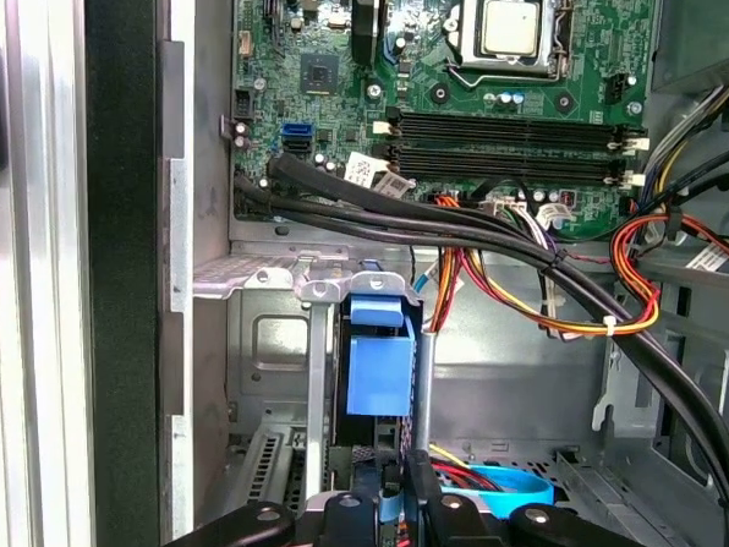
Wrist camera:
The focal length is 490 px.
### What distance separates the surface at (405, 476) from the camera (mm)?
around 144 mm

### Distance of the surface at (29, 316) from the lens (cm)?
around 30.6 cm

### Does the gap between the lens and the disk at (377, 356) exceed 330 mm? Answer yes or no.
no

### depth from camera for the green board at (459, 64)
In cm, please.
around 28.2 cm

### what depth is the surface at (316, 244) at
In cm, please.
around 30.3 cm

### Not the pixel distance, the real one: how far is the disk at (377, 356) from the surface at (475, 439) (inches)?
around 8.0 in

